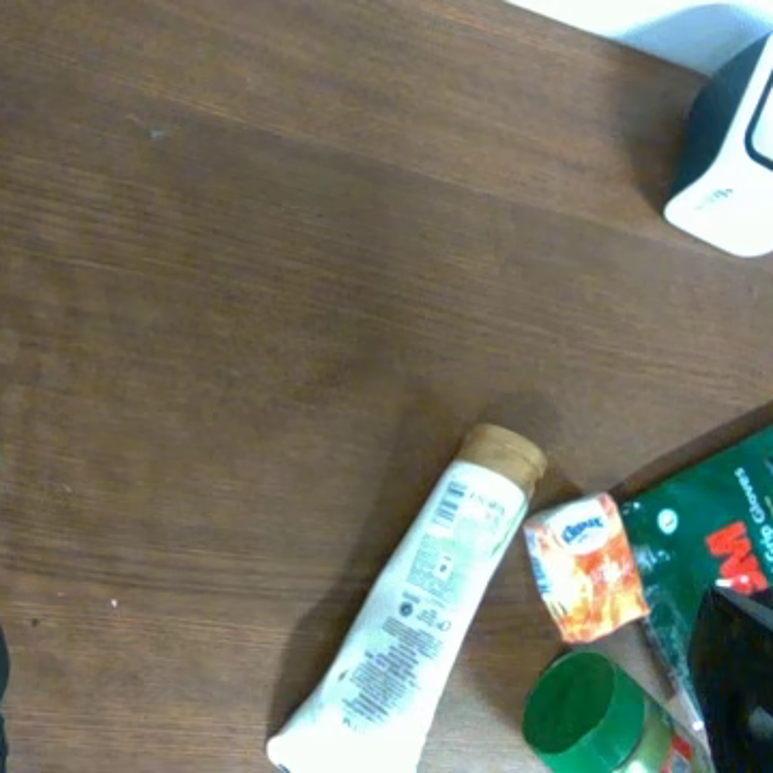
How far does the camera sit from the white barcode scanner? Answer: Its depth is about 440 millimeters.
Could you tell me the width of the orange packet? Answer: Around 57 millimeters, I'd say.
how far is the tan cap @ column 494, row 447 from the orange packet @ column 587, row 572 in real life Answer: Approximately 95 millimeters.
